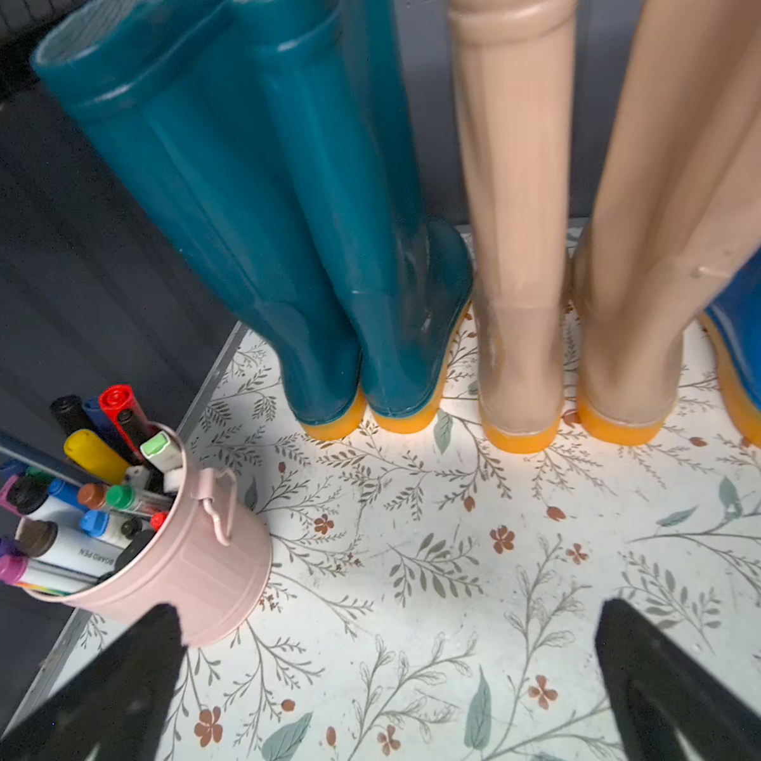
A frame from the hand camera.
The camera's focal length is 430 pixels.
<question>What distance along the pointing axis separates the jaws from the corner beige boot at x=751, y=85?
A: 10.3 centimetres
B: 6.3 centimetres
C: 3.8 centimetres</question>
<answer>A: 10.3 centimetres</answer>
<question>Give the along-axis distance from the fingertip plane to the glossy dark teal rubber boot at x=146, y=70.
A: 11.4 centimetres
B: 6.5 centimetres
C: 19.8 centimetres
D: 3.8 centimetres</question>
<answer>A: 11.4 centimetres</answer>
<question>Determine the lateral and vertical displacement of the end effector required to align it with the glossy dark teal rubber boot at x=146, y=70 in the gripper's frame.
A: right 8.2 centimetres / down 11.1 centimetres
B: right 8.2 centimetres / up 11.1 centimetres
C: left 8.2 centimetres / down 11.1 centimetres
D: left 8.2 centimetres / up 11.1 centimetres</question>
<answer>D: left 8.2 centimetres / up 11.1 centimetres</answer>
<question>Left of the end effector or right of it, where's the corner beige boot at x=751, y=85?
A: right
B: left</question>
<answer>A: right</answer>
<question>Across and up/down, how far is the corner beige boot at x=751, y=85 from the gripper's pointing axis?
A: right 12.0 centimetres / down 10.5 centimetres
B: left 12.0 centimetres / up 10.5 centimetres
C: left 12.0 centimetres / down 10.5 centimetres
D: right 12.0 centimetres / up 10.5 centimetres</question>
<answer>D: right 12.0 centimetres / up 10.5 centimetres</answer>
